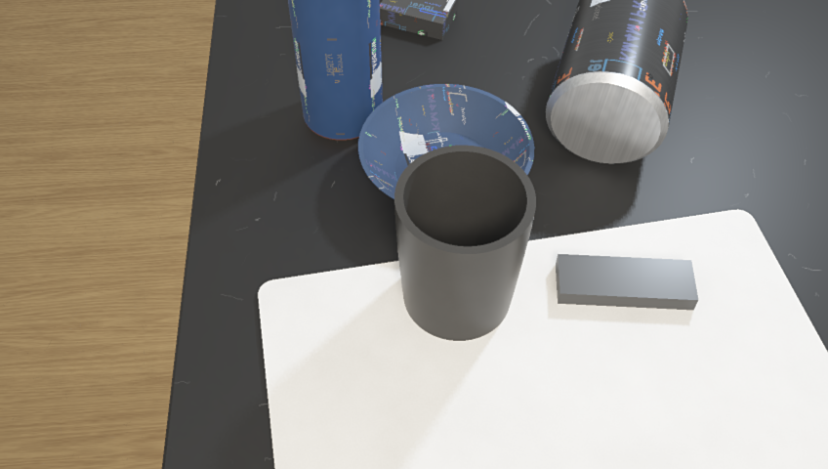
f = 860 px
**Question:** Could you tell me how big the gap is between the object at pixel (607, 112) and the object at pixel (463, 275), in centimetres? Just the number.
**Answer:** 9.2

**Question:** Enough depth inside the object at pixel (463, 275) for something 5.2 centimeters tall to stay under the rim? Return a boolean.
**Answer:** True

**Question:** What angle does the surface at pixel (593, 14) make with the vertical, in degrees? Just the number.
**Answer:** 50

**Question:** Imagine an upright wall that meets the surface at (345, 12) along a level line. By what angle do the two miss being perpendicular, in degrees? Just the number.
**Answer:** 90

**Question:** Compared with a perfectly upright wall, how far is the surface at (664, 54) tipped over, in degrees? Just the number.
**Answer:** 48

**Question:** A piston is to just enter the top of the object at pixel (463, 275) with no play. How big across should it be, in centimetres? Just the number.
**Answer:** 6.0

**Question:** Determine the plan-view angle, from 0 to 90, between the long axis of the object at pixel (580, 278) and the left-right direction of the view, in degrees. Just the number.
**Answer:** 3

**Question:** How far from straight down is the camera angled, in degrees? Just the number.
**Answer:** 37

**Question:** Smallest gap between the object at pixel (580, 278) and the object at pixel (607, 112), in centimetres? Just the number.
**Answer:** 7.4

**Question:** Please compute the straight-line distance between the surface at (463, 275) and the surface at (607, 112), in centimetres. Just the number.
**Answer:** 16.5

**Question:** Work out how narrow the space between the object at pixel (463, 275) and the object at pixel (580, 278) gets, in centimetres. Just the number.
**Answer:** 2.5

